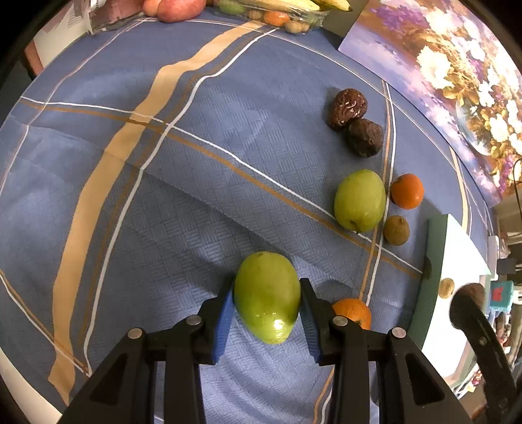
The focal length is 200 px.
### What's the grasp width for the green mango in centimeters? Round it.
4cm

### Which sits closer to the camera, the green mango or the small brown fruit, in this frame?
The green mango

